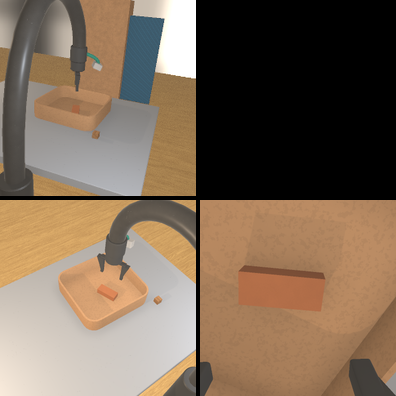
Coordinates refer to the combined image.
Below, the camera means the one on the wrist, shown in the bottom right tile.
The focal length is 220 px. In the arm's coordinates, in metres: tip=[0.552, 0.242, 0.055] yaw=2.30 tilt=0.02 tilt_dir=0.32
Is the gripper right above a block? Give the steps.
Block: at (280, 288)
Going straight down, the gripper lands at: (290, 294)
Error right in the image ≈ -0.008 m
Error up in the image ≈ 0.006 m
Image right, in the arm's axes = (cos(yaw), sin(yaw)) = (cos(2.30), sin(2.30)) = (-0.666, 0.746)
Image up, in the arm's axes = (-sin(yaw), cos(yaw)) = (-0.746, -0.666)
Move = error right × image right + error up × image up = -0.008 × (-0.666, 0.746) + 0.006 × (-0.746, -0.666) = (0.001, -0.010) m
New position = tip + move = (0.552, 0.242) + (0.001, -0.010) = (0.553, 0.232) m
Length of the move = √(0.001² + (-0.010)²) = 0.010 m
Lined up (within 0.02 m)? 0.010 < 0.02, so yes
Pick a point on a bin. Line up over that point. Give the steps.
Bin: at (300, 345)
Going straight down, the gripper lands at: (290, 294)
Error right in the image ≈ 0.009 m
Error up in the image ≈ -0.070 m
Image right, in the arm's axes = (cos(yaw), sin(yaw)) = (cos(2.30), sin(2.30)) = (-0.666, 0.746)
Image up, in the arm's axes = (-sin(yaw), cos(yaw)) = (-0.746, -0.666)
Move = error right × image right + error up × image up = 0.009 × (-0.666, 0.746) + (-0.070) × (-0.746, -0.666) = (0.046, 0.053) m
New position = tip + move = (0.552, 0.242) + (0.046, 0.053) = (0.598, 0.295) m
Length of the move = √(0.046² + 0.053²) = 0.070 m
Lined up before the move (within 0.02 m)? 0.070 ≥ 0.02, so no
